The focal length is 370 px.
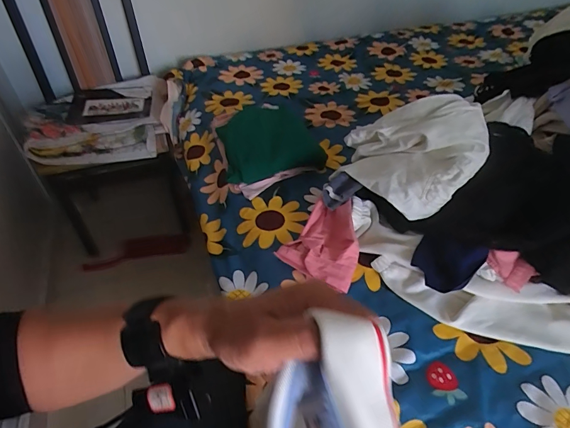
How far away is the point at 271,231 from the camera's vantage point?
781 millimetres

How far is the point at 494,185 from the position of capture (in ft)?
2.276

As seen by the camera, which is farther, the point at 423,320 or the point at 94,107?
the point at 94,107

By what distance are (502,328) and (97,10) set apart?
170.4 centimetres

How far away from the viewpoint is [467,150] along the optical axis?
0.666 metres

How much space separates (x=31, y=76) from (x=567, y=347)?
189.5 cm

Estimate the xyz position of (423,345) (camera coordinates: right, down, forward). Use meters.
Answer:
(0.220, 0.209, 0.594)

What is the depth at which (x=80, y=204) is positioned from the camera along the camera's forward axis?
1614 mm

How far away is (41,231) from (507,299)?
1.666m

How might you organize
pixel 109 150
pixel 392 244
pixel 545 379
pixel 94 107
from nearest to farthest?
pixel 545 379 < pixel 392 244 < pixel 109 150 < pixel 94 107

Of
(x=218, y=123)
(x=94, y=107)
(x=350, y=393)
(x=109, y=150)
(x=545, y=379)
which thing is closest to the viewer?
(x=350, y=393)

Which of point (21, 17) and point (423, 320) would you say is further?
point (21, 17)

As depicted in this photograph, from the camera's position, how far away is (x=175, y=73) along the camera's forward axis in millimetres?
1355

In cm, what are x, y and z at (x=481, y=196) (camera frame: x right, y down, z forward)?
(37.2, -3.4, 70.5)

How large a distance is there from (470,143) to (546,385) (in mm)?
396

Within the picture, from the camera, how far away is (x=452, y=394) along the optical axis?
53.5 cm

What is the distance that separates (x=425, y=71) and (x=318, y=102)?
1.591 feet

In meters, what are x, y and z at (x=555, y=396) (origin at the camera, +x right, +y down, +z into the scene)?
(0.386, 0.261, 0.531)

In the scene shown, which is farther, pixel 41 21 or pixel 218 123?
pixel 41 21

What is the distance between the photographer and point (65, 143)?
121.1 cm

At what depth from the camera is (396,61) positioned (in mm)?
1419

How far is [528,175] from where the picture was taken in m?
0.648

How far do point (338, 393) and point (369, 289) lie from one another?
0.488 meters
